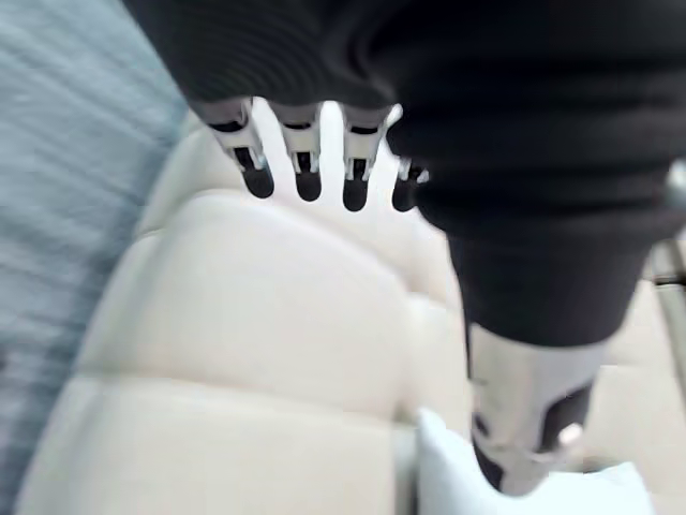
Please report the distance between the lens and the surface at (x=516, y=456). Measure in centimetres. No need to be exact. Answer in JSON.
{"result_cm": 9}

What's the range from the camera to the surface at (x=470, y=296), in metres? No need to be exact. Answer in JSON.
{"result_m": 0.07}

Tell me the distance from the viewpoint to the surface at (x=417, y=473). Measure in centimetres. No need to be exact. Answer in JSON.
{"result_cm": 38}

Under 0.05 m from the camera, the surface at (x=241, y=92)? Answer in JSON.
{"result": false}

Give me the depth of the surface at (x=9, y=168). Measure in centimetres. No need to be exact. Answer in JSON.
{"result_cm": 46}

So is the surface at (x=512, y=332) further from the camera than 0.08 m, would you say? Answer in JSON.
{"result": false}

